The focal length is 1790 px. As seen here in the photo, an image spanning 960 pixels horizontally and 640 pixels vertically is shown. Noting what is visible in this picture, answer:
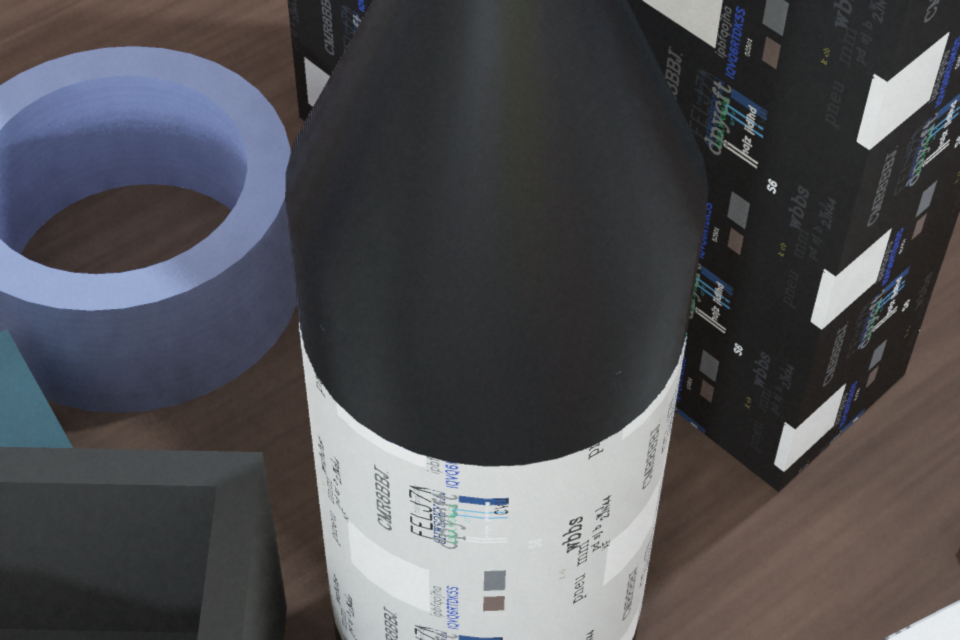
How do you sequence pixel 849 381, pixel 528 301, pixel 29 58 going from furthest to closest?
1. pixel 29 58
2. pixel 849 381
3. pixel 528 301

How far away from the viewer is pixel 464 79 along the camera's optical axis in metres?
0.276

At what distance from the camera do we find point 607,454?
336 mm

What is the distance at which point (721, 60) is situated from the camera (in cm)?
40.9

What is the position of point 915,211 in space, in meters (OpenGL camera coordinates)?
(0.107, 0.027, -0.440)

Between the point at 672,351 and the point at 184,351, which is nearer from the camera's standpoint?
the point at 672,351

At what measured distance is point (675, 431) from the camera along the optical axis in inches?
20.20

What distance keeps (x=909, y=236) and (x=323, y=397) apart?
178 mm

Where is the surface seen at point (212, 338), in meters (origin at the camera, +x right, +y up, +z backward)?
(-0.075, -0.005, -0.503)

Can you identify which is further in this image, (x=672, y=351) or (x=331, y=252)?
(x=672, y=351)

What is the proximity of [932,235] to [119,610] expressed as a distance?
0.757 ft

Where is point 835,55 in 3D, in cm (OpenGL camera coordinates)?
(7.6, 5.6, -38.0)

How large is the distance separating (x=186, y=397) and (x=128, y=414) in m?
0.017

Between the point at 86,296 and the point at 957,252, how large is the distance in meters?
0.265

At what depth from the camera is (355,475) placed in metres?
0.350

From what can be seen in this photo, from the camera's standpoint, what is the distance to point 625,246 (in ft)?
0.975

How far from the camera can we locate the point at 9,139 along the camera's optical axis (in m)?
0.523

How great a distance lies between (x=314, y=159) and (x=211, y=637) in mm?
130

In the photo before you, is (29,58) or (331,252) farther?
(29,58)

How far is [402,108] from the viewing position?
283 mm

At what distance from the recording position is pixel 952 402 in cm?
52.0

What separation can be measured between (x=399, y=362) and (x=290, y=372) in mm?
220

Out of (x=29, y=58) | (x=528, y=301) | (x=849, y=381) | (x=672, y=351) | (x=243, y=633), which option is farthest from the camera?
(x=29, y=58)
